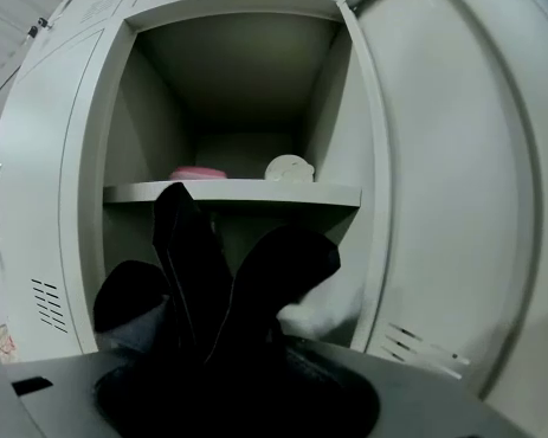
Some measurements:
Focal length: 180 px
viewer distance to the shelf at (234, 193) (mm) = 166
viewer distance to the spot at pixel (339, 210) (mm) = 227
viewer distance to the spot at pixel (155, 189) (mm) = 157
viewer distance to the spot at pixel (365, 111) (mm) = 175
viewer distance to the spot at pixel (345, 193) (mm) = 181
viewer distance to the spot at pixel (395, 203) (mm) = 130
